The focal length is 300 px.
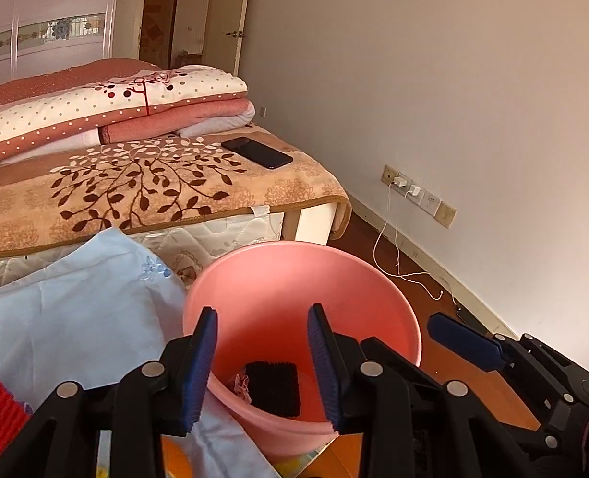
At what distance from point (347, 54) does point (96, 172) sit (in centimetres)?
143.7

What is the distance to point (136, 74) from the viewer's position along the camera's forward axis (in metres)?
0.954

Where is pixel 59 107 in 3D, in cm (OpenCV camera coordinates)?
(-46.4, -27.1, 41.0)

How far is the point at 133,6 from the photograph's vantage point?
187.2cm

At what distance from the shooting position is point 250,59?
7.092 feet

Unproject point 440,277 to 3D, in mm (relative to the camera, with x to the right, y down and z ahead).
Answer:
(652, 170, 1189)

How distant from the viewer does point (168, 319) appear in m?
0.256

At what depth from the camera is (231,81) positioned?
1.984 ft

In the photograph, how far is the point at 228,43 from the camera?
2251mm

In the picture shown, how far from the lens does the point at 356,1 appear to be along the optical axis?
1179 mm

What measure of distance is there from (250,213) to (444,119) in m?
0.992

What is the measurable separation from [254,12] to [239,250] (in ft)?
8.249

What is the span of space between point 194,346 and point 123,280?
23.7 centimetres

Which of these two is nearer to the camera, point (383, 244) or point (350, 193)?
point (383, 244)

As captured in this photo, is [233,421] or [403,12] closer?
[233,421]

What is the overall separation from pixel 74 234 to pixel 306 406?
433 mm

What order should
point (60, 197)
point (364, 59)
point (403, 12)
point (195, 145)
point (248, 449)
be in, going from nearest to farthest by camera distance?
point (248, 449), point (60, 197), point (195, 145), point (403, 12), point (364, 59)

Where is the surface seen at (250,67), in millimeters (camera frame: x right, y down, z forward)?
(-335, -1452, 2183)

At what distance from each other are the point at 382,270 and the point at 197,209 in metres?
0.909

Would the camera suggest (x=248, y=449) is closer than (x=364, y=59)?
Yes

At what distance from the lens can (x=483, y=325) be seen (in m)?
1.015

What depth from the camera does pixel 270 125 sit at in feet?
7.070

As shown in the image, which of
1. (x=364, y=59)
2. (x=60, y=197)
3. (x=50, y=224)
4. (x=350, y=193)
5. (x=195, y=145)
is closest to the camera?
(x=50, y=224)
